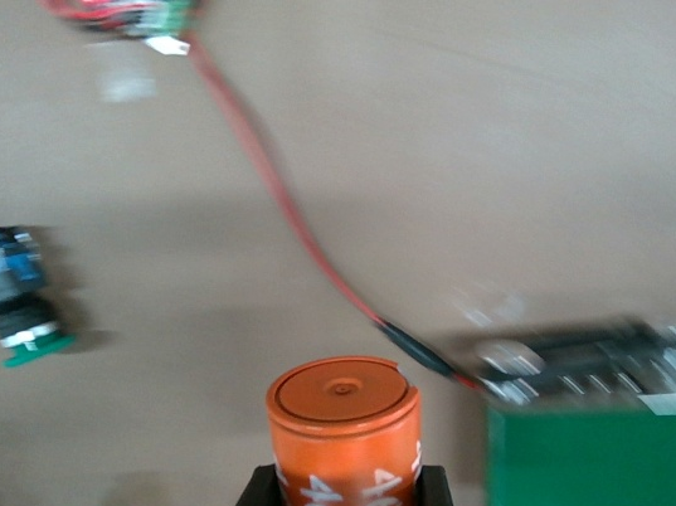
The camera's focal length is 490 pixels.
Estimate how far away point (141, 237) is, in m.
0.292
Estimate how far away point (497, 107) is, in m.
0.269
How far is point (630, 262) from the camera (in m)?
0.295
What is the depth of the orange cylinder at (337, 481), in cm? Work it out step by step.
Real size ≈ 3.9 cm
Edges: (280, 484), (417, 477)
Size in pixels = √((417 - 280)² + (484 - 477)²) = 137 px
Distance from the camera = focal length × real size / size in pixels = 490 × 3.9 / 137 = 13.9 cm
